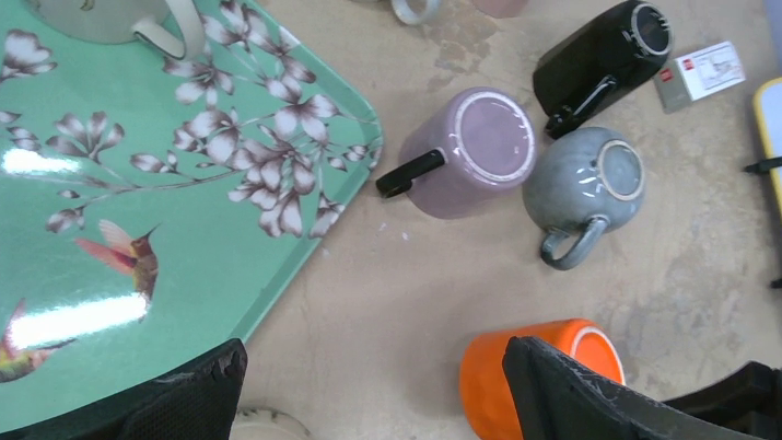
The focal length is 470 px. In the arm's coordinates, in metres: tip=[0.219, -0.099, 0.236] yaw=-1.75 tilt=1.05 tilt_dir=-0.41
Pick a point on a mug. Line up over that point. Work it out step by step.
Mug: at (469, 150)
Spot straight below the gripper: (288, 347)
Gap right in the picture ≈ 0.111 m
Gap up in the picture ≈ 0.140 m
Picture right, in the arm's axes = (cos(yaw), sin(yaw)) = (cos(-1.75), sin(-1.75)) = (-0.178, -0.984)
Picture up, in the arm's axes = (-sin(yaw), cos(yaw)) = (0.984, -0.178)
Move = gap right · picture right + gap up · picture up = 0.111 · (-0.178, -0.984) + 0.140 · (0.984, -0.178) = (0.118, -0.134) m
Goal = tip + move = (0.219, -0.099) + (0.118, -0.134) = (0.337, -0.233) m
Distance to move = √(0.118² + (-0.134)²) = 0.179 m
Already lined up (within 0.02 m)? 0.179 ≥ 0.02, so no
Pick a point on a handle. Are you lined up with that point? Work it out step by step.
Handle: at (395, 183)
Spot straight below the gripper: (288, 347)
Gap right in the picture ≈ 0.068 m
Gap up in the picture ≈ 0.123 m
Picture right, in the arm's axes = (cos(yaw), sin(yaw)) = (cos(-1.75), sin(-1.75)) = (-0.178, -0.984)
Picture up, in the arm's axes = (-sin(yaw), cos(yaw)) = (0.984, -0.178)
Move = gap right · picture right + gap up · picture up = 0.068 · (-0.178, -0.984) + 0.123 · (0.984, -0.178) = (0.109, -0.089) m
Goal = tip + move = (0.219, -0.099) + (0.109, -0.089) = (0.328, -0.188) m
Distance to move = √(0.109² + (-0.089)²) = 0.141 m
Lined up (within 0.02 m)? 0.141 ≥ 0.02, so no
